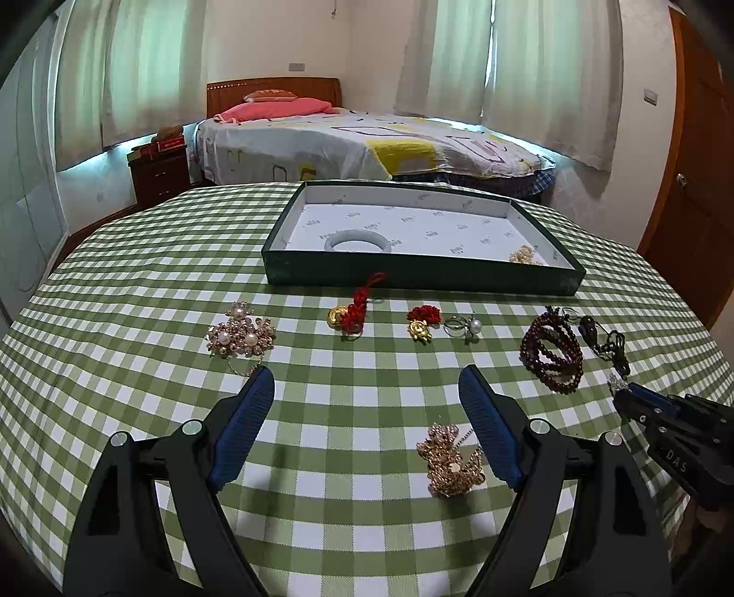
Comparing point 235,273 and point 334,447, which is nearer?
point 334,447

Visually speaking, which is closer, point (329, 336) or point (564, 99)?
point (329, 336)

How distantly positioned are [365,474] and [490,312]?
17.5cm

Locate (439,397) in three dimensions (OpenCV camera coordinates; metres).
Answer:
(0.045, 0.065, 0.168)

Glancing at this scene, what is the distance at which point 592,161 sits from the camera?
1.088 m

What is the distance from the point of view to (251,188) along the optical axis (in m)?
0.457

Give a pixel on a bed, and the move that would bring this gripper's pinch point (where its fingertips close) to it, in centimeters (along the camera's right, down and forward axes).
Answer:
[367, 142], offset (0.0, -37.2, 42.8)

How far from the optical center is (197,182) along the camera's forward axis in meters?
1.938

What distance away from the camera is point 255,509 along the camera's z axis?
104 mm

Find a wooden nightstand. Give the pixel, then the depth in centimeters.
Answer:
(160, 174), 148.5 centimeters

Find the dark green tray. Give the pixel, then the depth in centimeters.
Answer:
(412,271), 24.1 centimeters

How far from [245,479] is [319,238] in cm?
26.0

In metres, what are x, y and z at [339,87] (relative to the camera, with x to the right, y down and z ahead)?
(-0.295, -2.202, 2.382)

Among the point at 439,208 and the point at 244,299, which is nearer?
the point at 244,299

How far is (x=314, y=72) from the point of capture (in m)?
2.163

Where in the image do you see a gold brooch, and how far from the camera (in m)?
(452,461), 0.130 m

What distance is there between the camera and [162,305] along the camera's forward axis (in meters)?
0.214

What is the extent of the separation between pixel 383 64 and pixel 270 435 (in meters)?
2.818

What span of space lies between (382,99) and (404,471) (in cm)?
275.0

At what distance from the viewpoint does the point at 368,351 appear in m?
0.196

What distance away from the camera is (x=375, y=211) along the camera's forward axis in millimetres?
393

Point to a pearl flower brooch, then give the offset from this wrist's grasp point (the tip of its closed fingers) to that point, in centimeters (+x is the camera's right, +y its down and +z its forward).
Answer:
(238, 337), offset (-9.0, -0.6, 5.2)

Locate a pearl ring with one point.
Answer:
(465,324)
